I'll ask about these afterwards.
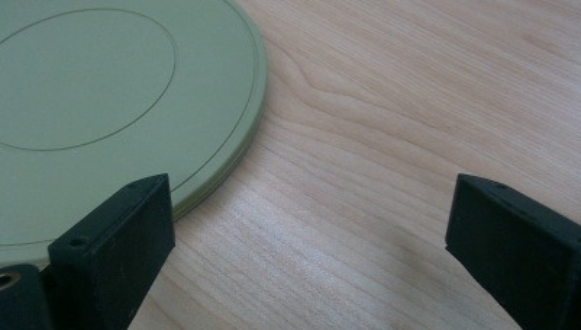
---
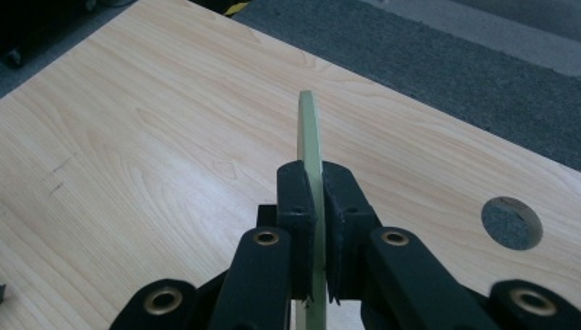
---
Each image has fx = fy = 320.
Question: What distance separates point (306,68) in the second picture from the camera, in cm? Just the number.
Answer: 38.3

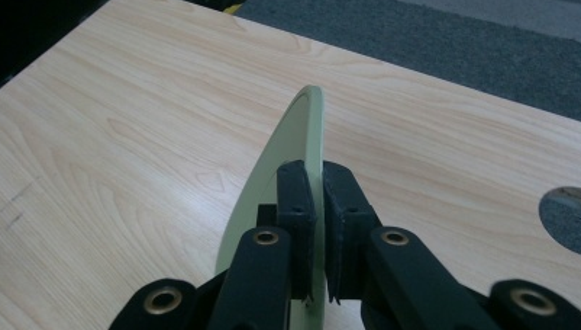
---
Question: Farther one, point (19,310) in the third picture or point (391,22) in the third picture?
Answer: point (391,22) in the third picture

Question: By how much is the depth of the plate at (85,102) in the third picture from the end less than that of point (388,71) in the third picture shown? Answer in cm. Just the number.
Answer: 17.3

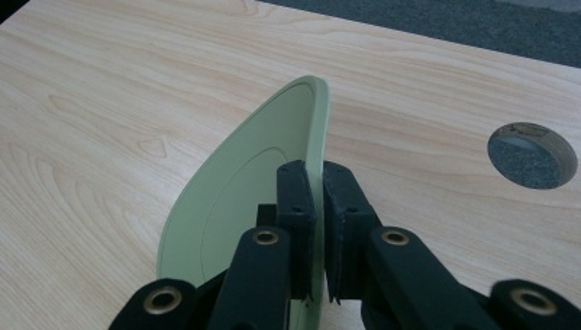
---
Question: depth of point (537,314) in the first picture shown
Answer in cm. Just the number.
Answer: 6.5

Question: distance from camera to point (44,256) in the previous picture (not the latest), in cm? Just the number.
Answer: 24.6

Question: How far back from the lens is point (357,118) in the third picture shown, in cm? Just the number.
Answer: 27.8

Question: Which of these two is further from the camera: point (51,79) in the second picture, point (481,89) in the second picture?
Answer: point (481,89) in the second picture

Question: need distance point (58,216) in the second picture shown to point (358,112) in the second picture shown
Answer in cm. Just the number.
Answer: 32.3

